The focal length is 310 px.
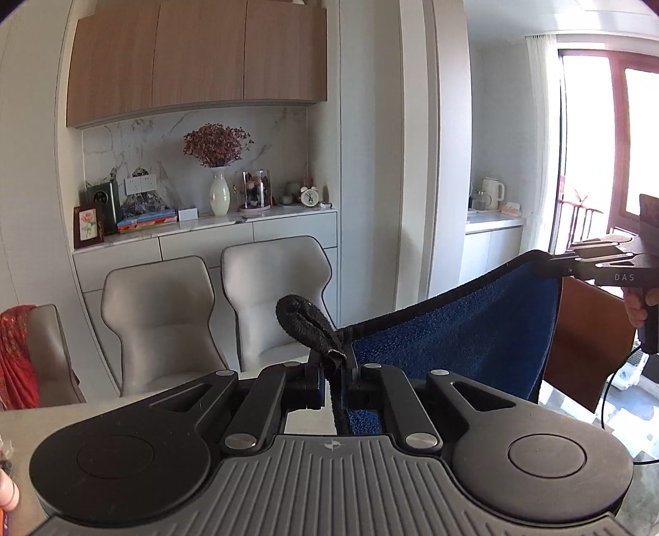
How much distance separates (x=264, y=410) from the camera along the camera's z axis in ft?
0.238

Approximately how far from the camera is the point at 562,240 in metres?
1.985

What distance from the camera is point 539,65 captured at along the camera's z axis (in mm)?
1489

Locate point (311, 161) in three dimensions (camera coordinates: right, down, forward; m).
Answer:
(-0.111, -0.642, 1.598)

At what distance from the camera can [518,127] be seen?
1.904 m

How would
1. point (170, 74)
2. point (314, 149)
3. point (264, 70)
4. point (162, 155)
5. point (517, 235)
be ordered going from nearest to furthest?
point (170, 74), point (264, 70), point (162, 155), point (314, 149), point (517, 235)

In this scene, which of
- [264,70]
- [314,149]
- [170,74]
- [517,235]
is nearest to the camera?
[170,74]

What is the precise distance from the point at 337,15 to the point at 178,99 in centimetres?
84.4

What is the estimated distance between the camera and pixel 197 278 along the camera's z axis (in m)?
1.072

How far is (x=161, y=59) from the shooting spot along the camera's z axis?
908 mm

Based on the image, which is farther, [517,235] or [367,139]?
[517,235]

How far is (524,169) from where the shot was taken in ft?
6.511

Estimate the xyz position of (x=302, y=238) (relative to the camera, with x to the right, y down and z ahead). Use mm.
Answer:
(-128, -177, 1314)

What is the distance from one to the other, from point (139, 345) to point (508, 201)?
105.83 inches

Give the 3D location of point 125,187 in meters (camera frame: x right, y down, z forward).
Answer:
(-1.056, -0.469, 1.260)

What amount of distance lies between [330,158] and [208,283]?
2.733 feet

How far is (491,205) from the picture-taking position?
7.268 feet

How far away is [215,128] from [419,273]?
1.251 metres

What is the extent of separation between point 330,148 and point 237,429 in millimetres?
1500

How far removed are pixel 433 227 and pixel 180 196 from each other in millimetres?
1299

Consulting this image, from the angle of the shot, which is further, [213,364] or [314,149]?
[314,149]

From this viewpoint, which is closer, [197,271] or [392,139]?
[197,271]

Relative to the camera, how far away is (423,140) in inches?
53.47
